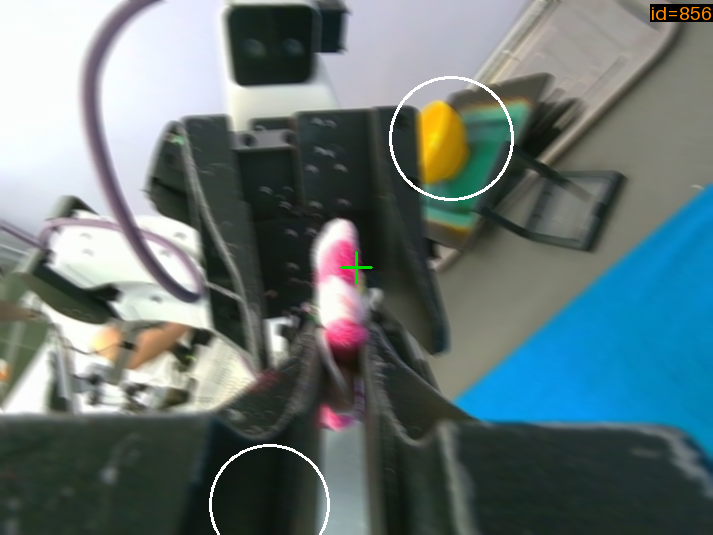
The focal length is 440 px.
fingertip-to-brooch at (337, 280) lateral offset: left 0.2 cm
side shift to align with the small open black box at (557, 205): right 19.1 cm
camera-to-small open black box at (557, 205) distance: 40.3 cm
